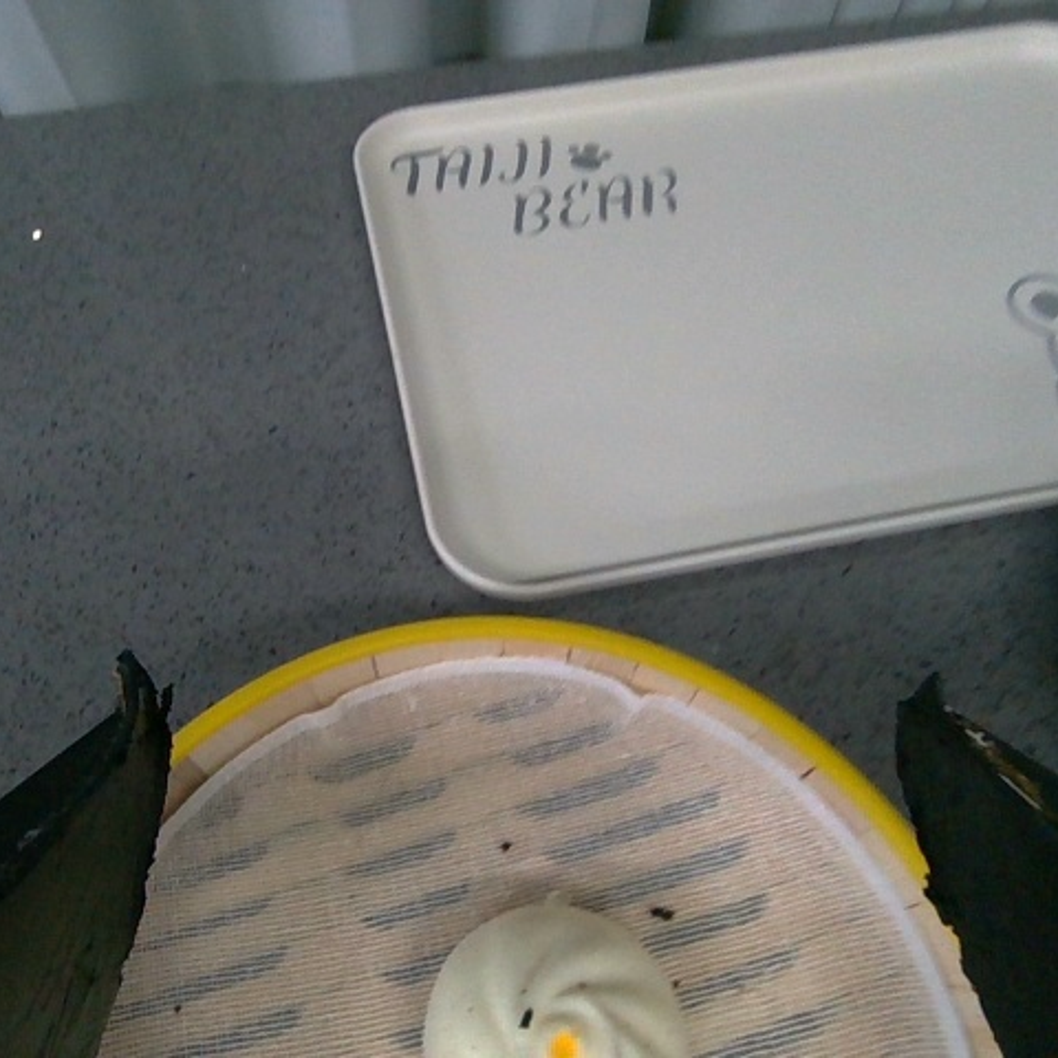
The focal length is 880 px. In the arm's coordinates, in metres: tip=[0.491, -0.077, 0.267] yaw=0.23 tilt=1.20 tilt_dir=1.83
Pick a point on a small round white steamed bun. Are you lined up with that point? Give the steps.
Small round white steamed bun: pixel (549, 979)
Going straight down, the gripper lands at: (512, 965)
Error right in the image ≈ 0.009 m
Error up in the image ≈ -0.003 m
Image right, in the arm's axes = (cos(yaw), sin(yaw)) = (cos(0.23), sin(0.23)) = (0.974, 0.228)
Image up, in the arm's axes = (-sin(yaw), cos(yaw)) = (-0.228, 0.974)
Move = error right × image right + error up × image up = 0.009 × (0.974, 0.228) + (-0.003) × (-0.228, 0.974) = (0.009, -0.001) m
New position = tip + move = (0.491, -0.077) + (0.009, -0.001) = (0.500, -0.078) m
Distance to move = √(0.009² + (-0.001)²) = 0.009 m
Lined up (within 0.02 m)? 0.009 < 0.02, so yes
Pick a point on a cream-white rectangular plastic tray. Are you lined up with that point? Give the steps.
Cream-white rectangular plastic tray: pixel (765, 307)
Going straight down, the gripper lands at: (512, 965)
Error right in the image ≈ 0.117 m
Error up in the image ≈ 0.262 m
Image right, in the arm's axes = (cos(yaw), sin(yaw)) = (cos(0.23), sin(0.23)) = (0.974, 0.228)
Image up, in the arm's axes = (-sin(yaw), cos(yaw)) = (-0.228, 0.974)
Move = error right × image right + error up × image up = 0.117 × (0.974, 0.228) + 0.262 × (-0.228, 0.974) = (0.054, 0.282) m
New position = tip + move = (0.491, -0.077) + (0.054, 0.282) = (0.545, 0.205) m
Distance to move = √(0.054² + 0.282²) = 0.287 m
Lined up (within 0.02 m)? 0.287 ≥ 0.02, so no
